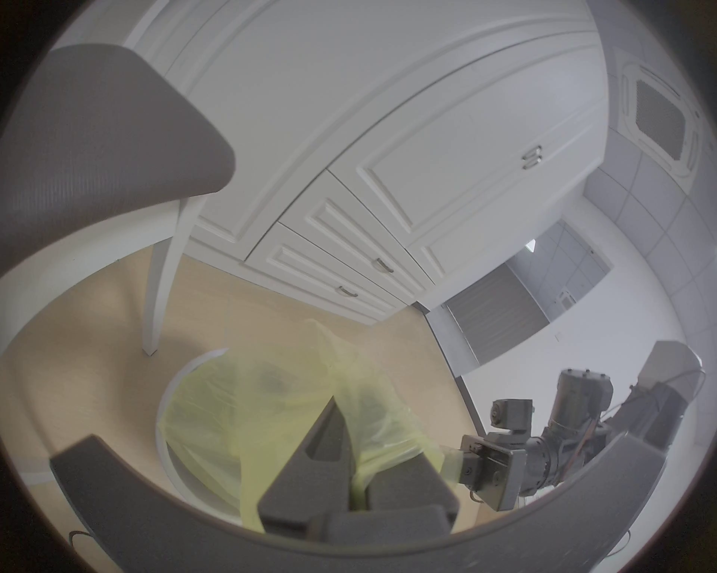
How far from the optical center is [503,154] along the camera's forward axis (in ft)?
1.465

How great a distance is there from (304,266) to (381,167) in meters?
0.380

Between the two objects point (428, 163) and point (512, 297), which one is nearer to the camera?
point (428, 163)

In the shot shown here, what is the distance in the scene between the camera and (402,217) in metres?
0.573

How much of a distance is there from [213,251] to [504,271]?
7058 millimetres

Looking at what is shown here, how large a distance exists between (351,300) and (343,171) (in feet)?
1.828

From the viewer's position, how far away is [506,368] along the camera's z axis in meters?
1.701

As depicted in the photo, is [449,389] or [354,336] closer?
[354,336]

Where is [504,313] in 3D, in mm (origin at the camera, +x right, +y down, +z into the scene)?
(4409, 777, 4966)

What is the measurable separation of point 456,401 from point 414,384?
93.2cm

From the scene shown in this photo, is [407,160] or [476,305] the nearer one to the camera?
[407,160]

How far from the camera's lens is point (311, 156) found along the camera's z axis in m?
0.368

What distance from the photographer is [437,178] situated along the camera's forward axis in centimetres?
48.5

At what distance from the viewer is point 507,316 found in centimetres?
488.0

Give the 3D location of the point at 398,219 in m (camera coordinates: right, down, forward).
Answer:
(0.122, -0.210, 0.572)

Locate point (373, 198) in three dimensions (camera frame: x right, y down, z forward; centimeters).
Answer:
(4.2, -24.0, 49.4)

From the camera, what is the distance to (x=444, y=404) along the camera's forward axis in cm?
136.6

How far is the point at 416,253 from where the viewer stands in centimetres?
72.5

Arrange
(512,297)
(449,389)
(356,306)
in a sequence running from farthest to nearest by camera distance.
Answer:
1. (512,297)
2. (449,389)
3. (356,306)

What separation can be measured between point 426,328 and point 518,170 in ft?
6.733

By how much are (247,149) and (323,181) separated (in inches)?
7.36

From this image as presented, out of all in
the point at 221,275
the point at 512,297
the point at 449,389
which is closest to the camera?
the point at 221,275

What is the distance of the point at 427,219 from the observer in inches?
23.79
